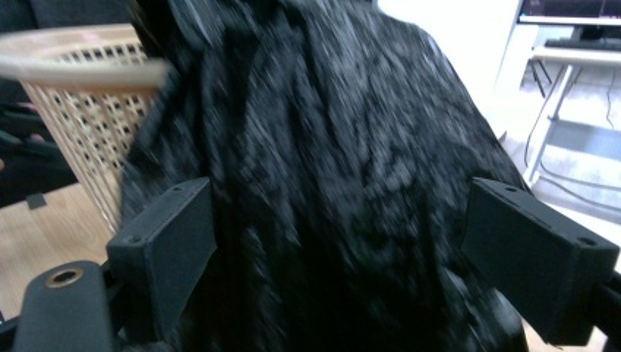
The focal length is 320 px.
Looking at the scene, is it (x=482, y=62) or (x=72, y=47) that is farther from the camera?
(x=482, y=62)

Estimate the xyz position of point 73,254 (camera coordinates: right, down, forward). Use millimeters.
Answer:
(-294, 99, 394)

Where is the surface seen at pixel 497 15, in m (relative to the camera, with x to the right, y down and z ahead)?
(0.856, -0.730, 1.443)

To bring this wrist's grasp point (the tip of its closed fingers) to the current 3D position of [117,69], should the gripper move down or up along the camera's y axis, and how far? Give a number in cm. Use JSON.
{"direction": "up", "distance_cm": 5.3}

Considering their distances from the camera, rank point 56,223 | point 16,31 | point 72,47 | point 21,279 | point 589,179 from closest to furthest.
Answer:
point 72,47, point 21,279, point 56,223, point 16,31, point 589,179

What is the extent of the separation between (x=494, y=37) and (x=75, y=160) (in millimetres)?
1759

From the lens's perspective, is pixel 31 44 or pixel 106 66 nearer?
pixel 106 66

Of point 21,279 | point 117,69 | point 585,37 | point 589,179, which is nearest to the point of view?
point 117,69

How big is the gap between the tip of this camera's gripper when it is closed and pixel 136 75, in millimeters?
101

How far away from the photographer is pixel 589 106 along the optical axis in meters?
1.536

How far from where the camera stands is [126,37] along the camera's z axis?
0.320 m

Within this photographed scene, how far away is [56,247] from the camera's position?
1.335 ft

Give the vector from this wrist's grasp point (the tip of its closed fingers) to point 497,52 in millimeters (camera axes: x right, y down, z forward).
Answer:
(882, -593, 1390)

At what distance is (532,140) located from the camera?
1719 mm

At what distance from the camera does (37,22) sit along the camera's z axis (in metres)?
0.948

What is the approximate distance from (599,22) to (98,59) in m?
1.848

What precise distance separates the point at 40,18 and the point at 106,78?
1162 millimetres

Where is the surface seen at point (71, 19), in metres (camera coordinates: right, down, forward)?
(-0.754, -0.492, 0.999)

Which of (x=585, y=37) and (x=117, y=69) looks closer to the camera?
(x=117, y=69)

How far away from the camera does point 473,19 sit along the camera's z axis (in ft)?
4.895

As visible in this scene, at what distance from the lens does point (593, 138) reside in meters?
1.498

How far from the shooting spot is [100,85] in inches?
5.59

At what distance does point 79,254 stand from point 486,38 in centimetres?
174.6

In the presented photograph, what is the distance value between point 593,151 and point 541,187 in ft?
0.943

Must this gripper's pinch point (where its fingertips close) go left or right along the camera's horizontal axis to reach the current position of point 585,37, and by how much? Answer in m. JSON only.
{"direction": "right", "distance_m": 1.224}

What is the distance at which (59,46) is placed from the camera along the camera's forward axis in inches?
10.27

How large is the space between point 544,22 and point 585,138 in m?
0.582
